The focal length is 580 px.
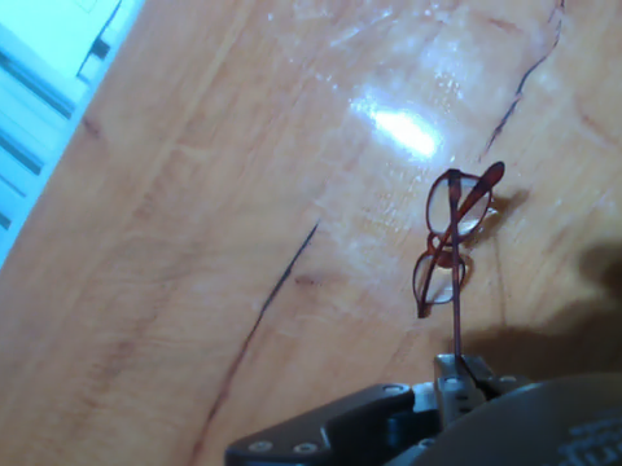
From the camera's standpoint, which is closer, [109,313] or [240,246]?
[240,246]

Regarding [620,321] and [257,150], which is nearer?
[620,321]

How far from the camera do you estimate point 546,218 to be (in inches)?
12.38

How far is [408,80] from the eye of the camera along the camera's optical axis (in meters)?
0.330

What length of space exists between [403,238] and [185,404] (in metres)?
0.180

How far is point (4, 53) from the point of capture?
0.407 meters

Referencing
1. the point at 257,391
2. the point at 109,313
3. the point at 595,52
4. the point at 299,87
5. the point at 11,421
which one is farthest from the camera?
the point at 11,421

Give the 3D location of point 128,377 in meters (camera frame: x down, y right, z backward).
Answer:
(0.096, -0.120, -0.400)

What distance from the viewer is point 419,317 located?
0.340 metres

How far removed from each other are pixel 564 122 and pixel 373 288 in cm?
14.1

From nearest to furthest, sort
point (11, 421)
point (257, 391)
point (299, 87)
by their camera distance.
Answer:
point (299, 87)
point (257, 391)
point (11, 421)

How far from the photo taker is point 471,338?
1.090ft

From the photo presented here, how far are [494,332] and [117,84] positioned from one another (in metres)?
0.277

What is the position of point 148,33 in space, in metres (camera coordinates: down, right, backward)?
(-0.124, -0.100, -0.374)

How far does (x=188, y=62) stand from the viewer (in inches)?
14.48

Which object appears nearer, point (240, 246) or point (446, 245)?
point (446, 245)

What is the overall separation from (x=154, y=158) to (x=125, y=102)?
40 millimetres

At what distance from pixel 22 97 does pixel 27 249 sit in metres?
0.101

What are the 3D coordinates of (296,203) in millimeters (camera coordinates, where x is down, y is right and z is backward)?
(-18, -9, -356)

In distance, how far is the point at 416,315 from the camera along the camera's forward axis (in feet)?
1.116

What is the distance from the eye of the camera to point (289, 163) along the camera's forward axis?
35.5 centimetres

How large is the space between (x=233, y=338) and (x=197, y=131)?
13.1 centimetres

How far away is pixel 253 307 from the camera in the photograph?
0.370 m
